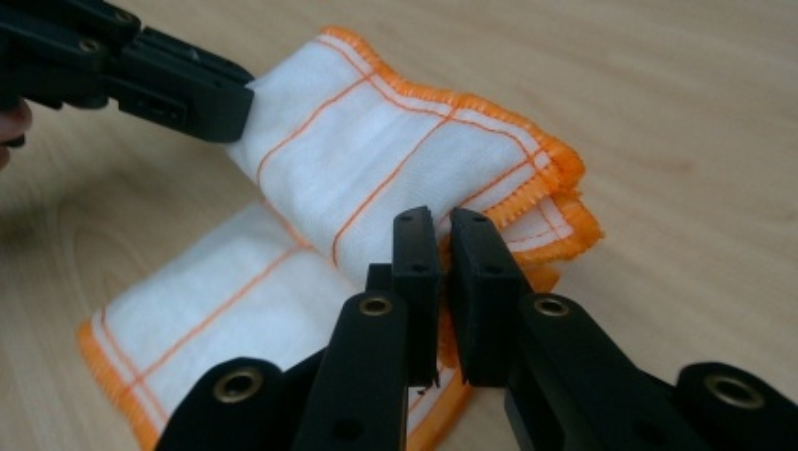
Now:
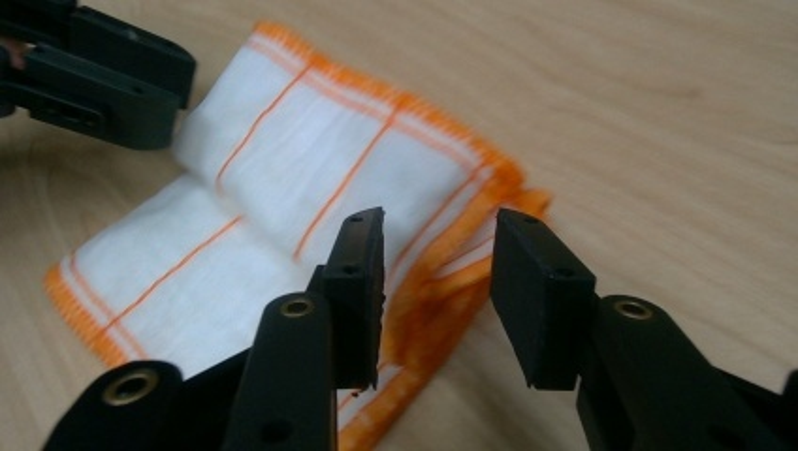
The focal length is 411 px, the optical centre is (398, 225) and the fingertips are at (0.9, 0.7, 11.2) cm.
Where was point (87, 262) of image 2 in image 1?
[116, 318]
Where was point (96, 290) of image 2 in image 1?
[124, 347]
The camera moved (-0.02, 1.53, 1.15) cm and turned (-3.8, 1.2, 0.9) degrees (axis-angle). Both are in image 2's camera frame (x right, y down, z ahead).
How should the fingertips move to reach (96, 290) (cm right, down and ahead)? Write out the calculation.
Same point in image 1: (124, 347)
Lens distortion: small
Without the rotation = (124, 347) rotated by (3.8, -1.2, -0.9) degrees = (118, 324)
Shift in y = 324 − 290 = 34 px
Pixels from centre = 324 − 225 = 99 px
Depth = (focal length × move down − pixels from centre × move ahead) ÷ shift = (411 × 1.53 − 99 × 1.15) ÷ 34 = (628.83 − 113.85) ÷ 34 = 514.98 ÷ 34 = 15.1 cm
Right of the camera = (x − centre x) × depth ÷ focal length = (96 − 398) × 15.1 ÷ 411 = -11.1 cm
Down from the camera = (y − centre y) × depth ÷ focal length = (290 − 225) × 15.1 ÷ 411 = 2.4 cm
Offset = (right, down, depth) − fingertips = (-11.1, 2.4, 15.1) − (0.9, 0.7, 11.2) = (-12.0, 1.7, 3.9) cm
Between the fingers? no
